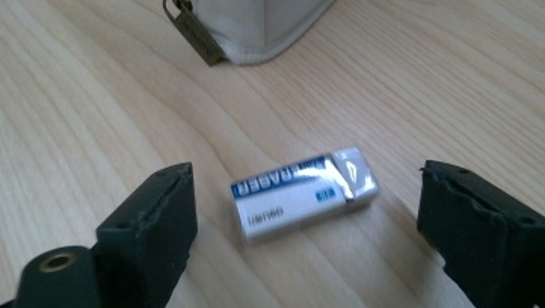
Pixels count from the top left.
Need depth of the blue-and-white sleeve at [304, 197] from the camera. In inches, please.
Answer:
4 in.
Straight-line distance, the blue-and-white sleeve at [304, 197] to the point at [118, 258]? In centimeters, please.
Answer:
5 cm.
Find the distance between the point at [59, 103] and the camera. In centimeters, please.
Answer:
13 cm.
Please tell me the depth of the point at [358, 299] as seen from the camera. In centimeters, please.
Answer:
9 cm.
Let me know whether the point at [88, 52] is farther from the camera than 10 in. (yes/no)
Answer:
No.
